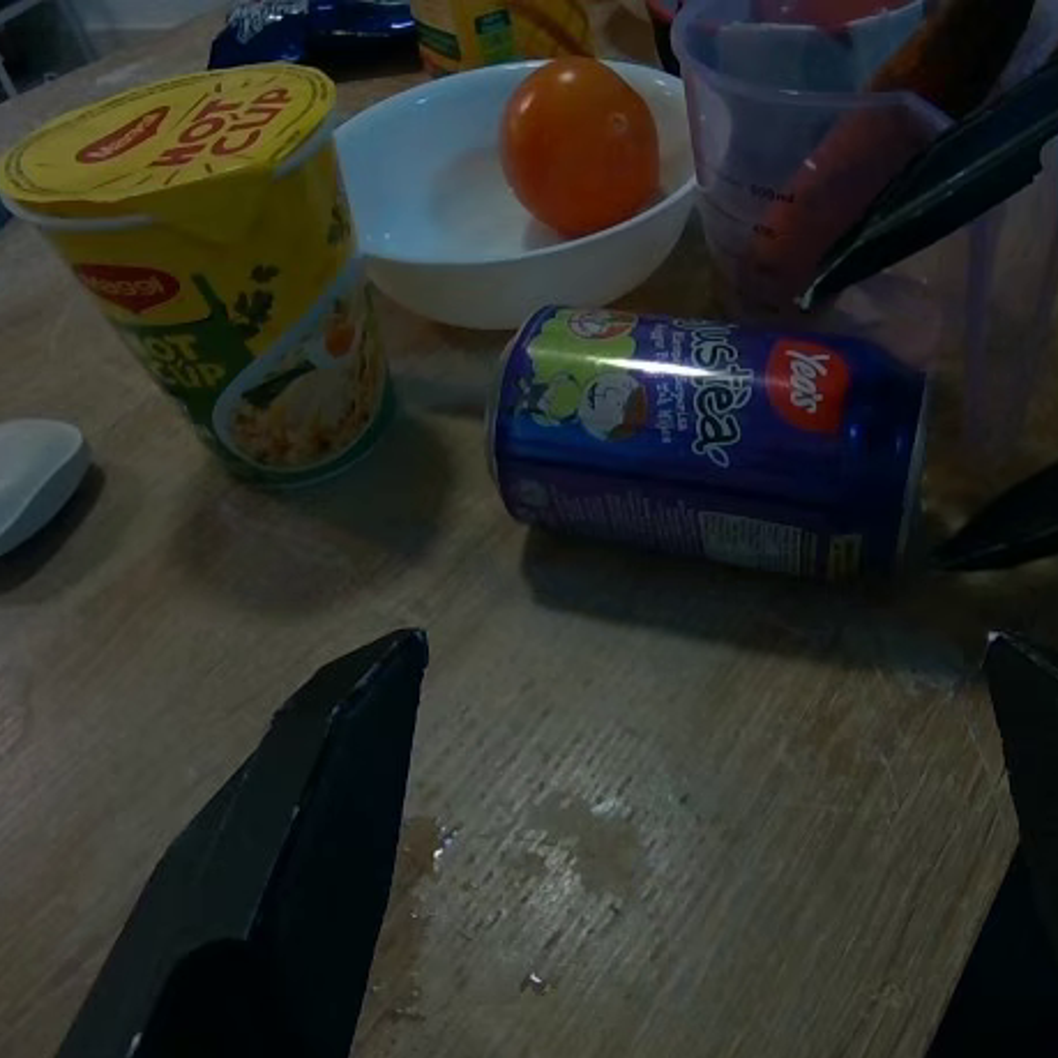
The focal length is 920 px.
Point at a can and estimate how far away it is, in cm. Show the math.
Location: (731, 443)
Edges: (489, 414), (921, 468)
Size in pixels = sqrt((921 - 489)**2 + (468 - 414)**2) = 435 px
Real size ~ 11.6 cm
Distance from the camera = focal length * real size / size in pixels = 920 * 11.6 / 435 = 24.5 cm
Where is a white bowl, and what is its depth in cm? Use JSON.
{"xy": [409, 194], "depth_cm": 39.3}
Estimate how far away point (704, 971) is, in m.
0.194
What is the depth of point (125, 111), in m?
0.277
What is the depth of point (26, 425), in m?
0.321
